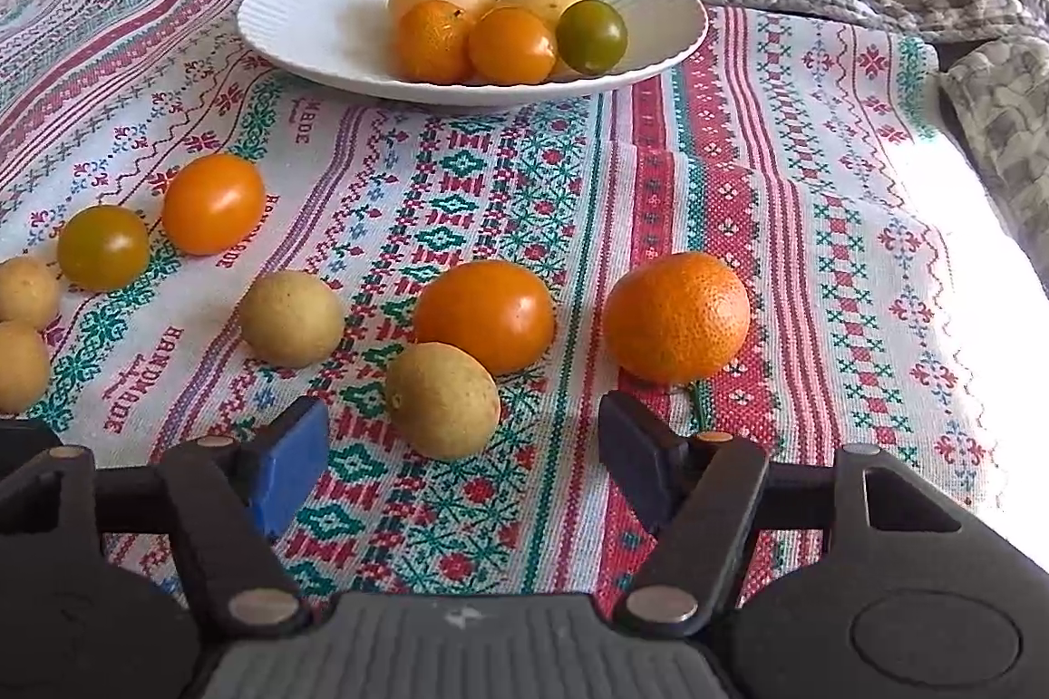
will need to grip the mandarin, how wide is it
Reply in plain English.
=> The mandarin measures 4.0 cm across.
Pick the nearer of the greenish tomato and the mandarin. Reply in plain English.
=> Depth-wise, of the greenish tomato and the mandarin, the nearer is the mandarin.
